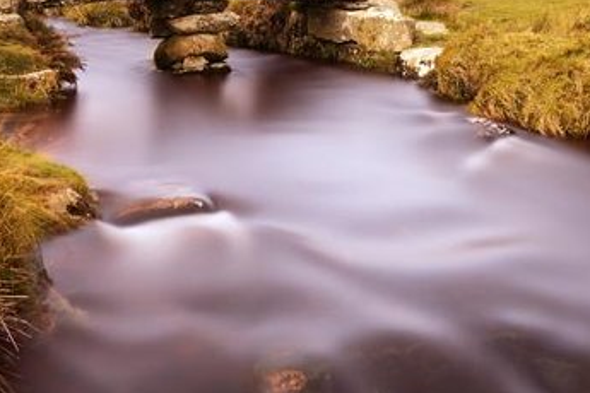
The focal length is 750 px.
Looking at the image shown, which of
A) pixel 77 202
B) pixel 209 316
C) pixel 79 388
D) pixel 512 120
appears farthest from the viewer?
pixel 512 120

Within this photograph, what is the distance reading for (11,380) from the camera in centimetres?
572

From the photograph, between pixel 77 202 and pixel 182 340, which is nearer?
pixel 182 340

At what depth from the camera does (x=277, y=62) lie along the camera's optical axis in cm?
2085

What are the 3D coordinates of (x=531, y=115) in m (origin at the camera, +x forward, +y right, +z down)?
(12.93, 4.16, -1.42)

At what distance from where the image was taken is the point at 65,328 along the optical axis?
6.45 metres

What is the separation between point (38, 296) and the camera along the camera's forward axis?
6579 millimetres

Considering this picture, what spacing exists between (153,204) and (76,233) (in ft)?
4.08

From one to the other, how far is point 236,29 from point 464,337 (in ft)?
60.8

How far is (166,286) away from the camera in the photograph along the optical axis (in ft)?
24.2

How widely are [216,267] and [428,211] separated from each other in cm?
319

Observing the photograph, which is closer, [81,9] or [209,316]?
[209,316]

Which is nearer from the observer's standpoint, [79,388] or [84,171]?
[79,388]

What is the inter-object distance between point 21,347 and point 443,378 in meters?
3.26

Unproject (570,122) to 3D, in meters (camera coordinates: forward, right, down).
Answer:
(12.35, 4.64, -1.25)

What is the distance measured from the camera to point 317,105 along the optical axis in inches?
624

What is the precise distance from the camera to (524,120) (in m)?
13.0

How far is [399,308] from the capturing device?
23.2ft

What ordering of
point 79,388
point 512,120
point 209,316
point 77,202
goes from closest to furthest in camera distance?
point 79,388 < point 209,316 < point 77,202 < point 512,120

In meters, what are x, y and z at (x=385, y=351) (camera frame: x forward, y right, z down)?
(6.32, 0.76, 1.27)

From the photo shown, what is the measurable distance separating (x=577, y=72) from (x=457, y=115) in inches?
92.6

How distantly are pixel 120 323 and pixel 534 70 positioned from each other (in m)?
9.83

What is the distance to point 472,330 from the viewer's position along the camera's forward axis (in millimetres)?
6649
